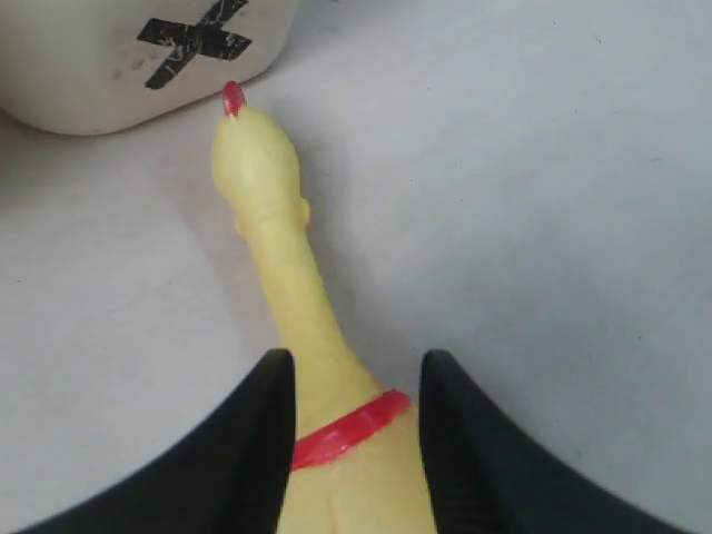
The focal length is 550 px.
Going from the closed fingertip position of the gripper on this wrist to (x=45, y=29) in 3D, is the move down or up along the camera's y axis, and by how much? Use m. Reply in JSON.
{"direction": "up", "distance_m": 0.103}

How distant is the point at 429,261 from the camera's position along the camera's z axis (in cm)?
28.3

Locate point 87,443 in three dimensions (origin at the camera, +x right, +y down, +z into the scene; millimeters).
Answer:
(-101, 76, 209)

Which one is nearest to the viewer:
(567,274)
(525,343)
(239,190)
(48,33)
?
(48,33)

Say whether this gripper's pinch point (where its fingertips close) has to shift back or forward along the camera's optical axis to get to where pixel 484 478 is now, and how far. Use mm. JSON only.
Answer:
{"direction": "back", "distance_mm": 48}

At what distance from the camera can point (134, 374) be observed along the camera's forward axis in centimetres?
22.3

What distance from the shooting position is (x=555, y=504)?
0.065 m

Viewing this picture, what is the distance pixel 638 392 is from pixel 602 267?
0.068 metres

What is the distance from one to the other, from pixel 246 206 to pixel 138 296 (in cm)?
6.3

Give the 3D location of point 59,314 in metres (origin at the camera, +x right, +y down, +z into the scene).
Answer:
(-0.120, 0.029, 0.224)

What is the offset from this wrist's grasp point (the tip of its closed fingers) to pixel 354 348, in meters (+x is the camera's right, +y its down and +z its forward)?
(-0.002, 0.017, 0.132)

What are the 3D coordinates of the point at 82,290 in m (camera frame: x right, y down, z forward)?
(-0.113, 0.020, 0.231)

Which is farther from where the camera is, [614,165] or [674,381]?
[614,165]

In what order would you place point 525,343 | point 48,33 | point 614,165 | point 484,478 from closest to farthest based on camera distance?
point 484,478
point 48,33
point 525,343
point 614,165

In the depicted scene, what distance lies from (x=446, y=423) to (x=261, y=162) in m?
0.153

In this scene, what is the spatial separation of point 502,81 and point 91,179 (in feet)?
0.801

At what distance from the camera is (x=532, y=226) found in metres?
0.309

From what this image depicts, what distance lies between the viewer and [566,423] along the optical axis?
26.8 centimetres

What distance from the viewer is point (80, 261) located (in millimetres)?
235

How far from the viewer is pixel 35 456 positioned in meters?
0.203

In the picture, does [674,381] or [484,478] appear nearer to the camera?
[484,478]

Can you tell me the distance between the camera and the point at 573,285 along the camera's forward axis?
30.0 centimetres

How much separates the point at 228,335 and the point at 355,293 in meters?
0.063

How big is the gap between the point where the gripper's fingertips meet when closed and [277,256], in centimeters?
10.6

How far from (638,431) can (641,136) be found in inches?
7.48

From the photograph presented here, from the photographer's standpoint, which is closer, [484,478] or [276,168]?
[484,478]

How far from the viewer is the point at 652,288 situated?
1.027 feet
